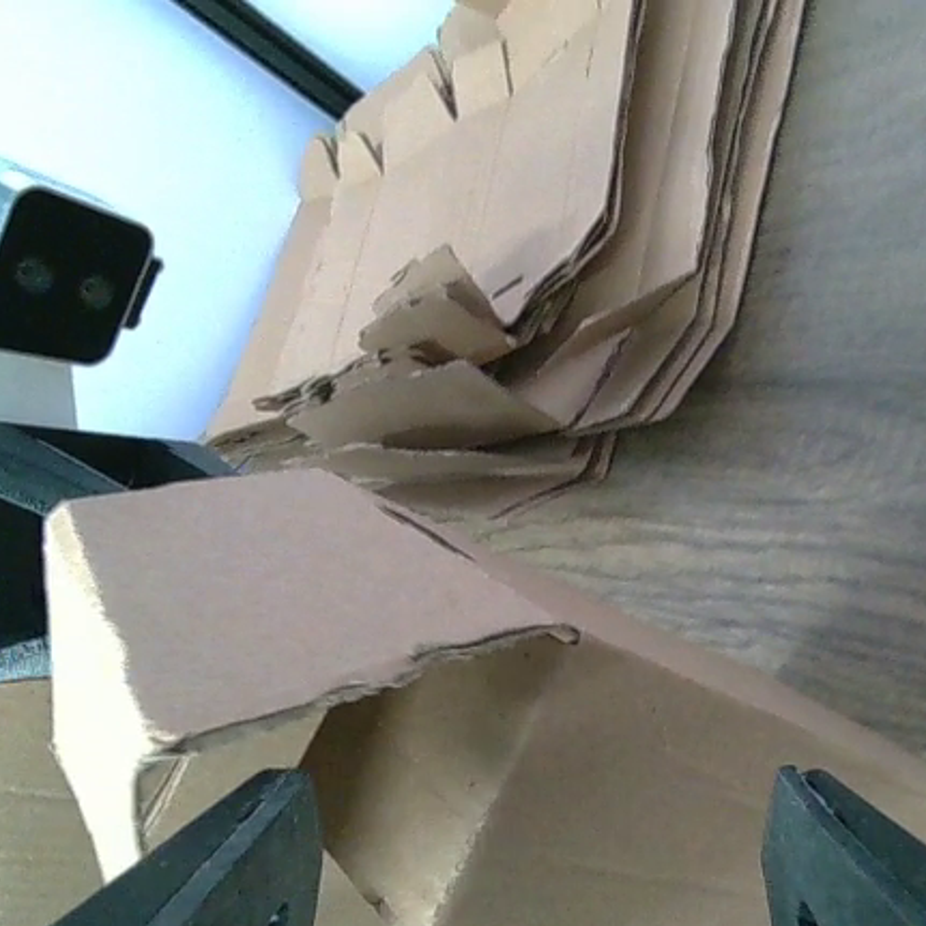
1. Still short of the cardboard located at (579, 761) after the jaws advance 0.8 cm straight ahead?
yes
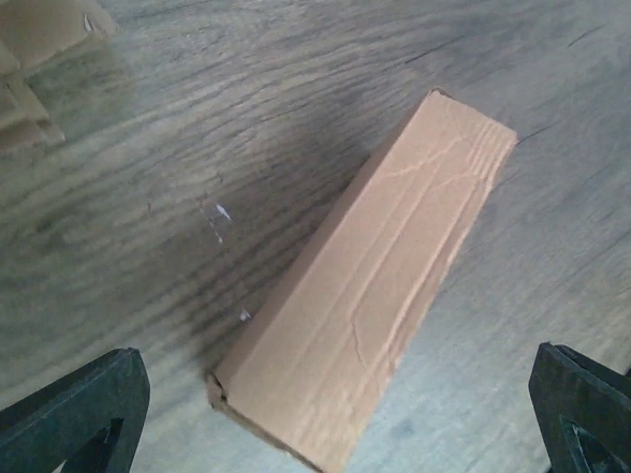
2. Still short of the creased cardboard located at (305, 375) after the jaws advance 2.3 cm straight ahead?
yes
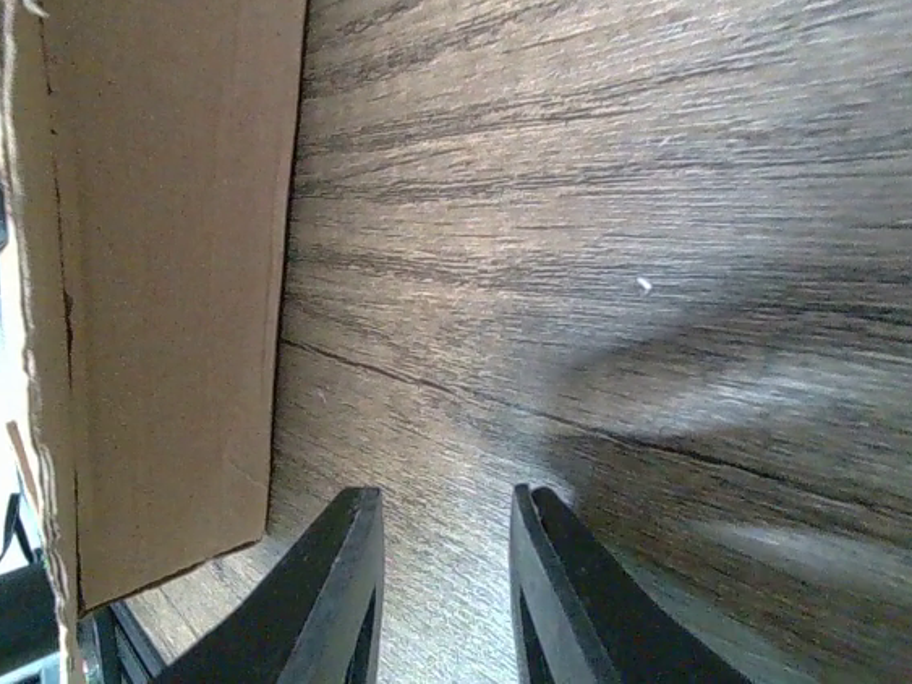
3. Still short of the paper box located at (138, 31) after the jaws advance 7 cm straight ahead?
no
